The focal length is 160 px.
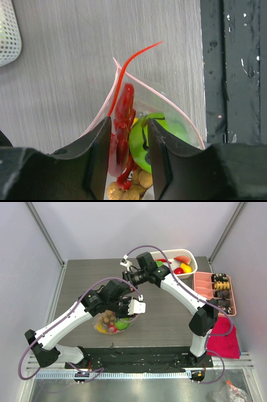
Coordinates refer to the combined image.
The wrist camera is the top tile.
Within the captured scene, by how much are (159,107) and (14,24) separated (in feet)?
1.403

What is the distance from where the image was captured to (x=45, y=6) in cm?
41.4

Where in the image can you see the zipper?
[119, 81]

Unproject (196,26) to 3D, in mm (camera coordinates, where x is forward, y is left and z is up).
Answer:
(336, -129, 155)

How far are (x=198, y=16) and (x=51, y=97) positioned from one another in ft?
1.346

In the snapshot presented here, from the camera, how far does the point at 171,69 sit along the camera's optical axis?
0.359 meters

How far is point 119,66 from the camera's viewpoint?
0.381 m

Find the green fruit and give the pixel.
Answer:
(140, 137)

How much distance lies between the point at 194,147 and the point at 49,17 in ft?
1.567

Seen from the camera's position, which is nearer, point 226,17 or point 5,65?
point 226,17

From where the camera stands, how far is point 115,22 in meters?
0.375

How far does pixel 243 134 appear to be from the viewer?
338mm

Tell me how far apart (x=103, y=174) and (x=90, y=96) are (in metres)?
0.331

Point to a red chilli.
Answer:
(123, 108)

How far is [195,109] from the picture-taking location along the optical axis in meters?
0.359

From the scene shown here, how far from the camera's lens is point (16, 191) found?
0.103 ft

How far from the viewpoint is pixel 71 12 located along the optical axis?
0.399 meters

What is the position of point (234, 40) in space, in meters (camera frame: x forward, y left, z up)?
(0.322, -0.200, 0.120)

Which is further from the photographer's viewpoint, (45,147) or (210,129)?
(45,147)

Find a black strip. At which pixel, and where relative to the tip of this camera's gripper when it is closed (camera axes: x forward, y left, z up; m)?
(233, 70), offset (0.180, -0.205, 0.079)
